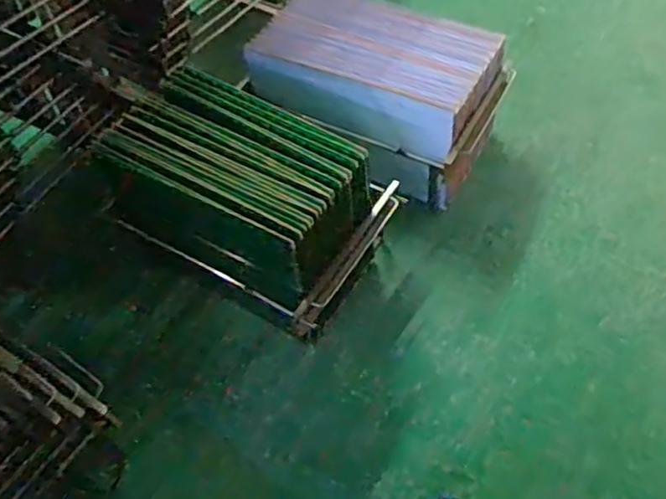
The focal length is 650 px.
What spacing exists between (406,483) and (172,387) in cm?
54.5

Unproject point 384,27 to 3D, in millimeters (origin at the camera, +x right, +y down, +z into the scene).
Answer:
(124, -530, 1553)

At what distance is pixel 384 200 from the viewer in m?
1.51

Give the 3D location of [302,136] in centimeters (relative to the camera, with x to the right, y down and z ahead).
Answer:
(-6.6, -24.0, 139.6)

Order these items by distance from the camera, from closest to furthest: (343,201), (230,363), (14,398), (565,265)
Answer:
(14,398), (343,201), (230,363), (565,265)

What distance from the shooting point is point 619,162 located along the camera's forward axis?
179.4cm

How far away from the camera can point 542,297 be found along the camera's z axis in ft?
5.17

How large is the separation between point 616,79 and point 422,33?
787mm

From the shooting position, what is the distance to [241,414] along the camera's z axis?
146.5 centimetres

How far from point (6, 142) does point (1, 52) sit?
20.5 centimetres

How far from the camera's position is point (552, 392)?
1443mm

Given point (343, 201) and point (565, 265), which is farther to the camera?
point (565, 265)

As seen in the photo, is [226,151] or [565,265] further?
[565,265]

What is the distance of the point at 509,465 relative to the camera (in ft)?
4.43

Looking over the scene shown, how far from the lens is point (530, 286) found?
1.59 meters

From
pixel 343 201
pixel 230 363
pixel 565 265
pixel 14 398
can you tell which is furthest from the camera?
pixel 565 265

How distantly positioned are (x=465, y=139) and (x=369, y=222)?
12.95 inches

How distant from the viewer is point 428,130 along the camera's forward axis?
155.3 centimetres

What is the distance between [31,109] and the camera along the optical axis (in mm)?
1519

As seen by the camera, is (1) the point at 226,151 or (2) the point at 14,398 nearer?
(2) the point at 14,398

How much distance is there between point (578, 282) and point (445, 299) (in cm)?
33.0

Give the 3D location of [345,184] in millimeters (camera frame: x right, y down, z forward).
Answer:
(26, -132, 1325)

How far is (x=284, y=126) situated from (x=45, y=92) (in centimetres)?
57.5
